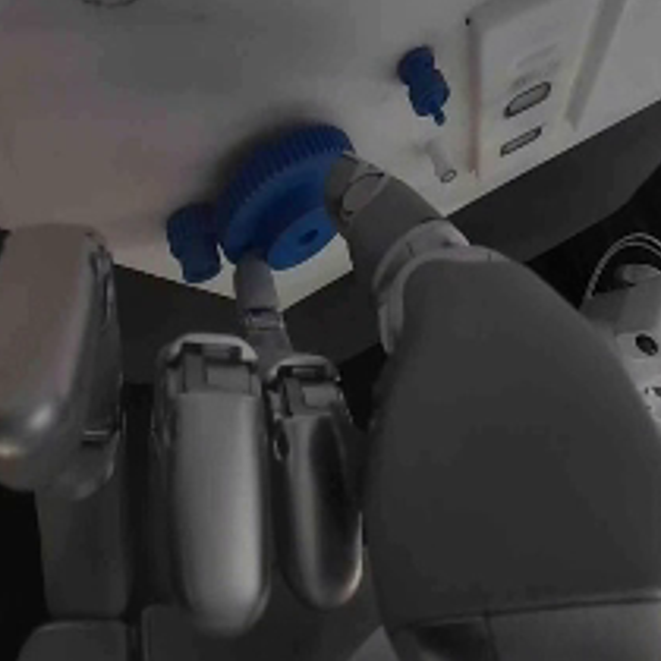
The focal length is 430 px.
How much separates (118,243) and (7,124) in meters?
0.07

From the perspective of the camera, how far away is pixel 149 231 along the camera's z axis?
0.525ft

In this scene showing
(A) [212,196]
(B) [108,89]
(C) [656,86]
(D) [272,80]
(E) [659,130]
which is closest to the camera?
(B) [108,89]

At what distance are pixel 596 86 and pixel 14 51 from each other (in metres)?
0.23

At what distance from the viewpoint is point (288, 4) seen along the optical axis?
96 mm

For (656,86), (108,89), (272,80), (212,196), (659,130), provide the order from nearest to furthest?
(108,89) → (272,80) → (212,196) → (656,86) → (659,130)

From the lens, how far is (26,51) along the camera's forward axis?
0.243 feet

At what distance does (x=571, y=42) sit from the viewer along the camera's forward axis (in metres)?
0.14

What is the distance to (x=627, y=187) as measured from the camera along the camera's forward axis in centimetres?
46.5

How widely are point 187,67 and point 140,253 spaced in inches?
3.43

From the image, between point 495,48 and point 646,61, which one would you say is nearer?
point 495,48

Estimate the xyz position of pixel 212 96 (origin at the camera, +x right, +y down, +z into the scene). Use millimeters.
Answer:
(-35, -55, 114)

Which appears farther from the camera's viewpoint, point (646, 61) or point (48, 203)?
point (646, 61)

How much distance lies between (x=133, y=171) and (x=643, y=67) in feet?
0.83

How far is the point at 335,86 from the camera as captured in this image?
0.433ft

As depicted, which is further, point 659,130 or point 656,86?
point 659,130

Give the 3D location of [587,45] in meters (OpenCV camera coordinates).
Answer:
(0.116, -0.104, 0.153)

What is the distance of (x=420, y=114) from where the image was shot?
13.6 cm

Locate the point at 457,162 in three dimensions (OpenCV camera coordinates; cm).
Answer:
(7.0, -7.4, 21.7)

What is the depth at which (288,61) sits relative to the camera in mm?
115

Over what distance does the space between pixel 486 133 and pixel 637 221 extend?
4.905 ft

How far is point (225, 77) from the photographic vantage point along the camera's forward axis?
110mm

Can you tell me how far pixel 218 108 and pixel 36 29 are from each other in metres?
0.06
